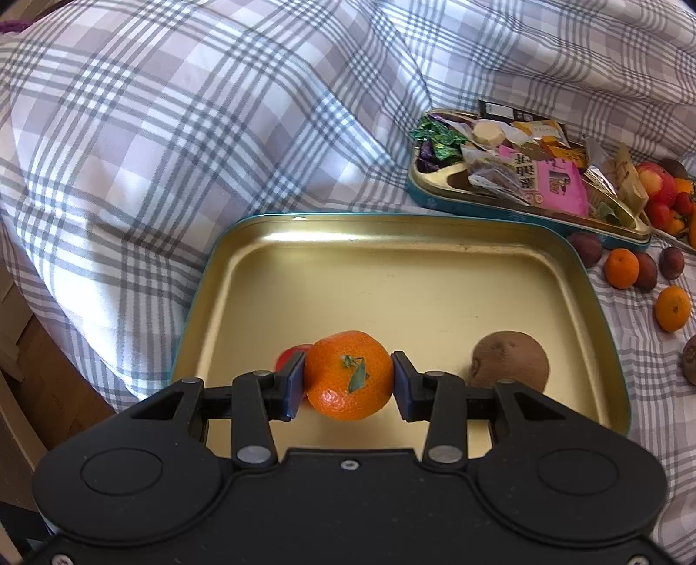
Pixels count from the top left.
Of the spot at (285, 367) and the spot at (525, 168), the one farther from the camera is the spot at (525, 168).
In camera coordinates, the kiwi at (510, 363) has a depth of 16 centimetres.
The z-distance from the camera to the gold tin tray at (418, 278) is 26 centimetres.
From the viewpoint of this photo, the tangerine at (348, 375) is 12 centimetres away.
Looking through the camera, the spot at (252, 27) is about 21 centimetres away.
